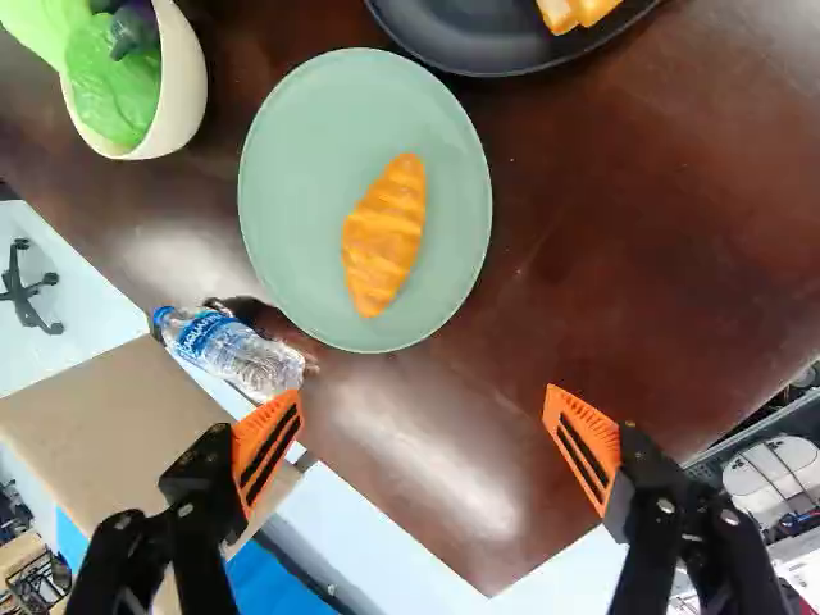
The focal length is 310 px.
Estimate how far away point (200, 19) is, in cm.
29.4
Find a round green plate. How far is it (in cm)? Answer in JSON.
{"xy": [290, 194], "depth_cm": 30.1}
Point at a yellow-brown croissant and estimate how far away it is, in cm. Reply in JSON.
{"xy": [383, 235], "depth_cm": 24.3}
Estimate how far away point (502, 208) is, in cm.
25.1
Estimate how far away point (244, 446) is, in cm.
12.7
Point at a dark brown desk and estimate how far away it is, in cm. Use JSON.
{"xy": [614, 218], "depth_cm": 22.7}
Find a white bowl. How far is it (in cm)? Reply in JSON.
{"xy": [188, 83], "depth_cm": 27.1}
